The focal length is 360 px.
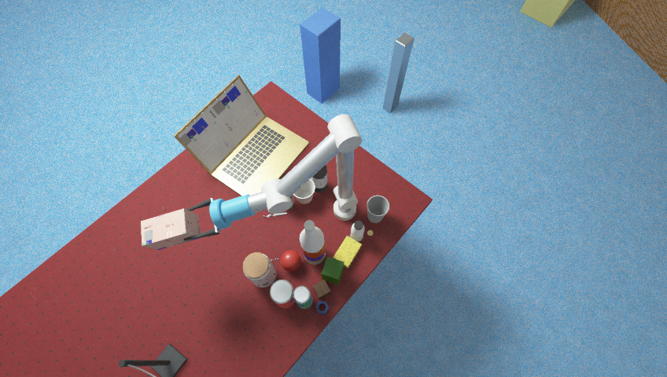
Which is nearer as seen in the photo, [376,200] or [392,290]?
[376,200]

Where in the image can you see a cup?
(377, 208)

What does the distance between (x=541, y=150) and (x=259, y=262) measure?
2129mm

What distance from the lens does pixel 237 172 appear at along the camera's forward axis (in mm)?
1404

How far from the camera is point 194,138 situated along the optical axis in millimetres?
1313

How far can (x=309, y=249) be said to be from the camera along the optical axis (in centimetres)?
108.8

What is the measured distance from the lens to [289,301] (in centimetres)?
111.7

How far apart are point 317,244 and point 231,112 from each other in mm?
662

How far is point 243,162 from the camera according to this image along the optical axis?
142.5cm

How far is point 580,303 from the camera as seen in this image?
196.5cm

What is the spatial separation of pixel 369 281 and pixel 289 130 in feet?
3.319

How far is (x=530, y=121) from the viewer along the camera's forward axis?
249.9 cm

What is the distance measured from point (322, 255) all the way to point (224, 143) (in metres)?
0.599

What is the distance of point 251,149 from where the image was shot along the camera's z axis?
4.754 ft

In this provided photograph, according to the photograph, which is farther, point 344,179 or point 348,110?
point 348,110

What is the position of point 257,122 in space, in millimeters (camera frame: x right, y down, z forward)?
(-318, -275, 1496)

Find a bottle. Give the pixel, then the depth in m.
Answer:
(312, 243), 1.072 m

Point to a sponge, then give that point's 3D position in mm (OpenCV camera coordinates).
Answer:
(348, 251), at (51, 221, 1245)

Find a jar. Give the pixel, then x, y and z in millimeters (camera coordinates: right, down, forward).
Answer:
(259, 269), at (-229, 251, 1101)

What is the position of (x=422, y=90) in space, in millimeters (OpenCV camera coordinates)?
(656, -719, 2623)

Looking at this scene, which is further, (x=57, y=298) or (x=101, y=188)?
(x=101, y=188)
